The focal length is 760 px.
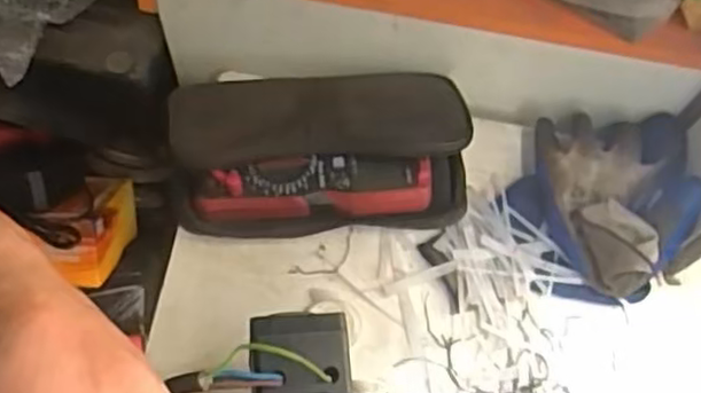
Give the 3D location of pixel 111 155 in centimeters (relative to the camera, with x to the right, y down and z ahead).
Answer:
(-29.1, -5.1, 91.0)

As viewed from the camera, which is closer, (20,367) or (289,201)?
(20,367)

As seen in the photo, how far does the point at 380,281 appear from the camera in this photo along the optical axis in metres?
0.609

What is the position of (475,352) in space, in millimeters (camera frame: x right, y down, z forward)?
(95, 120, 591)

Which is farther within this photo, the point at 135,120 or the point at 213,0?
the point at 135,120

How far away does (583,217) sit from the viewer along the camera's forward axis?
0.616 m

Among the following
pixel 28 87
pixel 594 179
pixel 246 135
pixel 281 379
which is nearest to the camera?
pixel 281 379

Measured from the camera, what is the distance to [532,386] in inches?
23.01

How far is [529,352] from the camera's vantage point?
0.593 m

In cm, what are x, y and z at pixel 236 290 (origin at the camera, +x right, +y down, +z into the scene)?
(-9.0, 7.5, 59.8)

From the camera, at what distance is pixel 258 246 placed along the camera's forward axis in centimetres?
60.8

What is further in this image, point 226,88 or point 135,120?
point 135,120

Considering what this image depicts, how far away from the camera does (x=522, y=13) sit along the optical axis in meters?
0.601

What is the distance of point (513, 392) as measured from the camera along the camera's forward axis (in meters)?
0.583

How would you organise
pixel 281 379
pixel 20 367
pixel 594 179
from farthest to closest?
pixel 594 179
pixel 281 379
pixel 20 367

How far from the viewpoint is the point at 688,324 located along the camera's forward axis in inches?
24.86

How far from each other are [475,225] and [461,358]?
0.357 ft

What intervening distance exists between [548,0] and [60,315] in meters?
0.465

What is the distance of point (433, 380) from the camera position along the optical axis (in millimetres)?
581

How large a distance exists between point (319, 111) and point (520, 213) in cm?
18.9

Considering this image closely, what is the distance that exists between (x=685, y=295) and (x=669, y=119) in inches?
5.89

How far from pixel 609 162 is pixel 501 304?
0.482 ft

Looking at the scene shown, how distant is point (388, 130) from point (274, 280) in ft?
0.486
